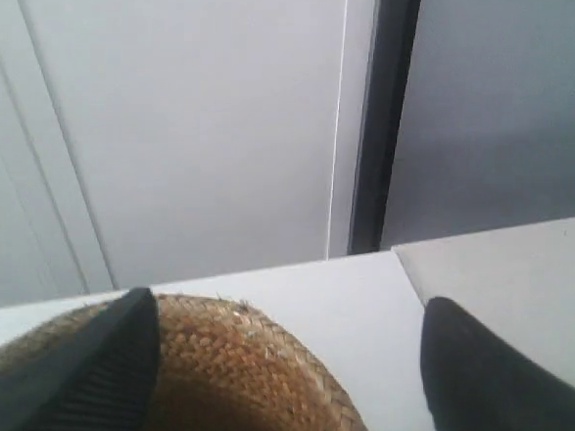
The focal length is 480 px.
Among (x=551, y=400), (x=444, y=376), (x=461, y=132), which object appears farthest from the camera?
(x=461, y=132)

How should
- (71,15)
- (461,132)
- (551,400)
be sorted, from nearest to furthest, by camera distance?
1. (551,400)
2. (71,15)
3. (461,132)

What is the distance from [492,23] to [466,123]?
0.182 m

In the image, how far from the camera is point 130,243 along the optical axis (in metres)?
0.855

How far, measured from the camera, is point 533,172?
96.9cm

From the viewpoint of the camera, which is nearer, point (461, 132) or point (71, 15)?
point (71, 15)

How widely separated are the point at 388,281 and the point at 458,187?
1.354 ft

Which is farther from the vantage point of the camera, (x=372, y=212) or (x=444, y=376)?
(x=372, y=212)

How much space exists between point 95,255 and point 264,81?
42.2 cm

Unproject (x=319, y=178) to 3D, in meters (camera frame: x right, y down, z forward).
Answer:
(0.058, -0.066, 0.858)

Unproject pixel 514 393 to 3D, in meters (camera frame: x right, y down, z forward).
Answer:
(0.035, 0.027, 0.075)

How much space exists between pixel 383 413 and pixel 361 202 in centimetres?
45.5

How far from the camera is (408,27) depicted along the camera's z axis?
0.720 meters

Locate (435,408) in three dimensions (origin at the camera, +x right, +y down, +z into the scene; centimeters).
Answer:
(3.4, 4.4, 11.1)

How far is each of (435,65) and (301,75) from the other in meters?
0.233

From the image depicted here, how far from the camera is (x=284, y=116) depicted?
774 mm

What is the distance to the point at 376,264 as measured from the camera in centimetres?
67.6

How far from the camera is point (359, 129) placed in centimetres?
81.9

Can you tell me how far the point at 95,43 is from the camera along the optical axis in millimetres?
658

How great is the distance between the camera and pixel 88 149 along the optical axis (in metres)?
0.738

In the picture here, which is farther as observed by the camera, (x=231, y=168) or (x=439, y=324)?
(x=231, y=168)

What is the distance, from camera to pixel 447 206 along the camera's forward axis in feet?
3.270

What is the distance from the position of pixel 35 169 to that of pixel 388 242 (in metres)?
0.673
